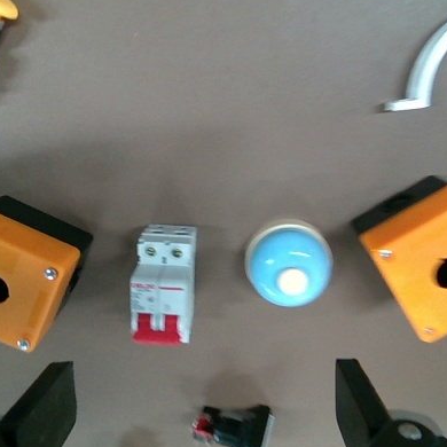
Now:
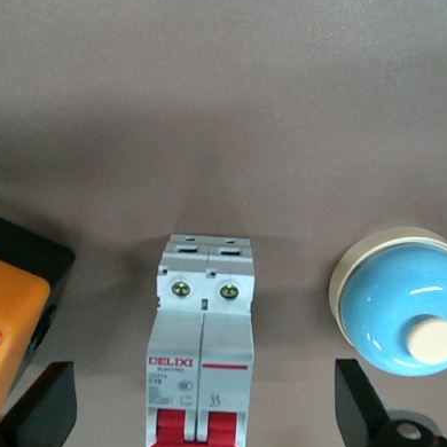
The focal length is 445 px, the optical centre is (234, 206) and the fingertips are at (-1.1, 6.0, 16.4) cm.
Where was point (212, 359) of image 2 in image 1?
[164, 284]
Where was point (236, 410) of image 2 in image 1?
[178, 314]
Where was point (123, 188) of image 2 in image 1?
[120, 197]
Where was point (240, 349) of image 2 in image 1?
[179, 280]
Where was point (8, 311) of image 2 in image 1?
[61, 260]
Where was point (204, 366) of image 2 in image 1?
[160, 288]
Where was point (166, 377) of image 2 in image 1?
[141, 295]
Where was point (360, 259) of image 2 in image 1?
[260, 238]
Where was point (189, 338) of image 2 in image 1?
[153, 274]
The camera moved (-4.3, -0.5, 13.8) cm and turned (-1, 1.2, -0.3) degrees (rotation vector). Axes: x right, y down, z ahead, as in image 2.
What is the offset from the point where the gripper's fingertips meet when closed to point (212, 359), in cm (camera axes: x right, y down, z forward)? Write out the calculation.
Match in image 1: (164, 284)
Lens distortion: small
With the camera's turn undone = (164, 284) rotated by (1, -1.2, 0.3) degrees = (154, 276)
Parallax in y = 276 - 359 = -83 px
Pixels from centre = 276 - 206 = 70 px
Depth = (focal length * move down - pixels from centre * move ahead) / parallax = (445 * (-0.5) - 70 * 13.8) / (-83) = (-222.5 - 966) / (-83) = -1188.5 / (-83) = 14.3 cm
Right of the camera = (x - centre x) * depth / focal length = (212 - 234) * 14.3 / 445 = -0.7 cm
Down from the camera = (y - centre y) * depth / focal length = (359 - 206) * 14.3 / 445 = 4.9 cm
From the fingertips = (right, down, depth) - fingertips = (-0.7, 4.9, 14.3) - (-1.1, 6.0, 16.4) = (0.4, -1.1, -2.1) cm
Between the fingers? maybe
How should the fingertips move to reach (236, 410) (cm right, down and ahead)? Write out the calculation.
Match in image 1: (178, 314)
Lens distortion: small
With the camera's turn undone = (178, 314) rotated by (1, -1.2, 0.3) degrees = (168, 306)
Parallax in y = 306 - 410 = -104 px
Pixels from centre = 306 - 206 = 100 px
Depth = (focal length * move down - pixels from centre * move ahead) / parallax = (445 * (-0.5) - 100 * 13.8) / (-104) = (-222.5 - 1380) / (-104) = -1602.5 / (-104) = 15.4 cm
Right of the camera = (x - centre x) * depth / focal length = (236 - 234) * 15.4 / 445 = 0.1 cm
Down from the camera = (y - centre y) * depth / focal length = (410 - 206) * 15.4 / 445 = 7.1 cm
From the fingertips = (right, down, depth) - fingertips = (0.1, 7.1, 15.4) - (-1.1, 6.0, 16.4) = (1.2, 1.1, -1.0) cm
Between the fingers? maybe
